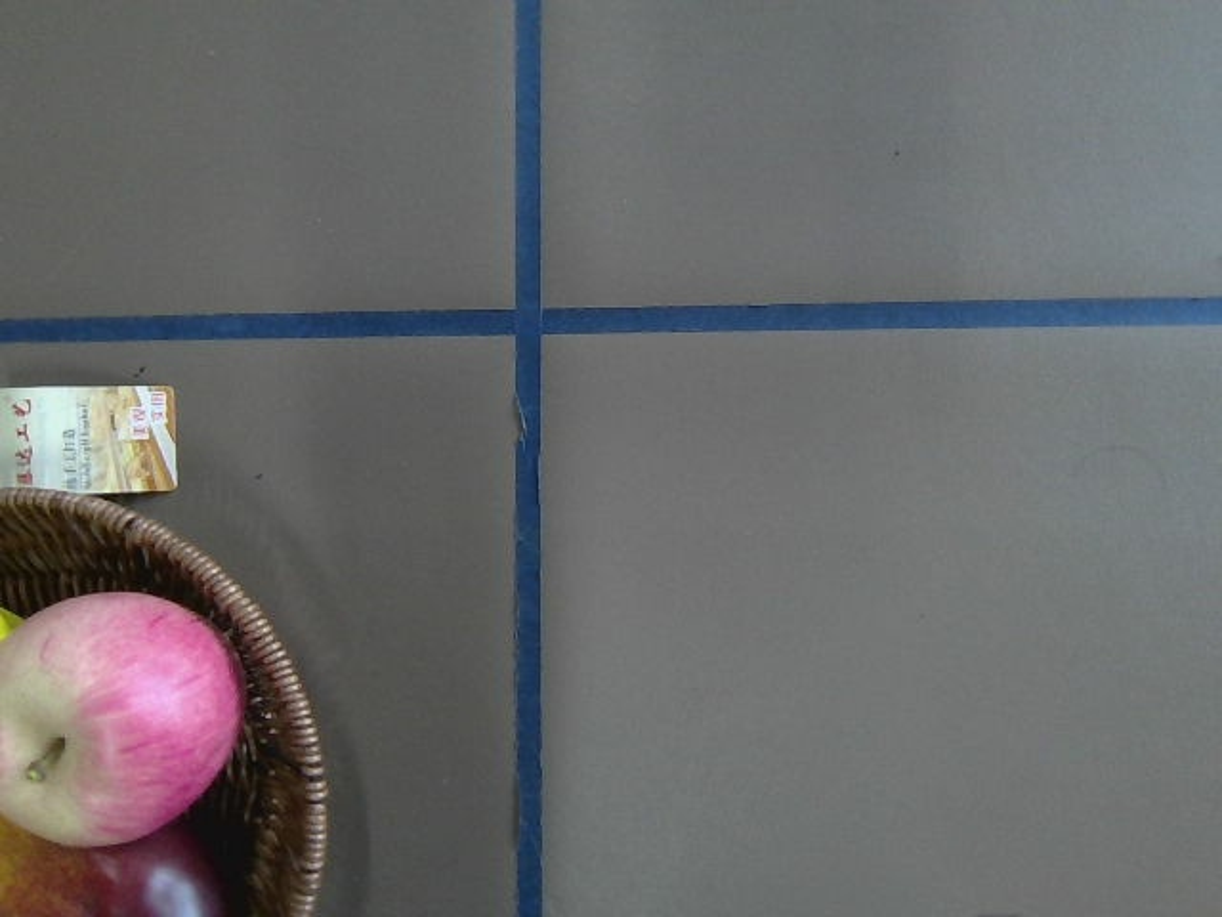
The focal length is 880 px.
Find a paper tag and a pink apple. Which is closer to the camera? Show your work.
Paper tag: at (69, 438), depth ≈ 34.5 cm
Pink apple: at (121, 686), depth ≈ 27.6 cm
Compare the depths: 27.6 < 34.5
Closer: pink apple
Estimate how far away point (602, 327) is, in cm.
34.4
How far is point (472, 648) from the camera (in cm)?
35.0
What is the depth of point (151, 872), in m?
0.31
